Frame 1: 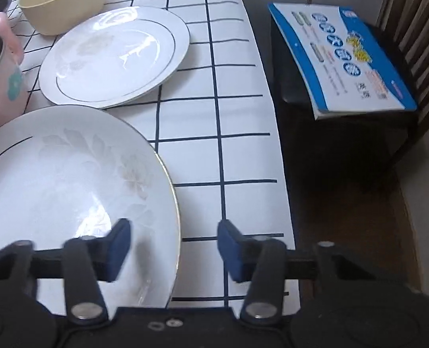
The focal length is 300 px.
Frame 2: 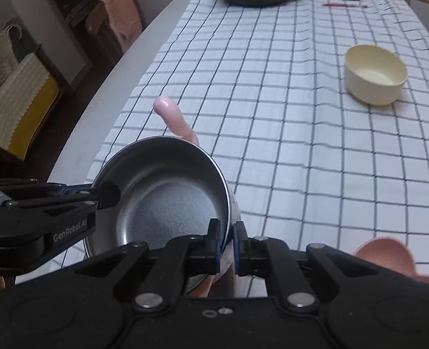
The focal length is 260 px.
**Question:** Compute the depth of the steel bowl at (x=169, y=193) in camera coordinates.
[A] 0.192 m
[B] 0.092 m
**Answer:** A

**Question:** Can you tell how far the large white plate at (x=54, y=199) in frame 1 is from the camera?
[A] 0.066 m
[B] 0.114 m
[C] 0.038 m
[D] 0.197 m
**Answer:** D

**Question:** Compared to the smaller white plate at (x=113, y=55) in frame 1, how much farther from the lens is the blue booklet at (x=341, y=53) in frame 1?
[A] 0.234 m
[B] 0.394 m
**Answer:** B

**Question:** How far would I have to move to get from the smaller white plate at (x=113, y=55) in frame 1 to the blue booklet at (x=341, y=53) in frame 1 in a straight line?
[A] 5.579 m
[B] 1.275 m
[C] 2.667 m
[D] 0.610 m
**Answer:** D

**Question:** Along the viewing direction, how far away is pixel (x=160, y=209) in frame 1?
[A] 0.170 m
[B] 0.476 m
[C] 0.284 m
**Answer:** A

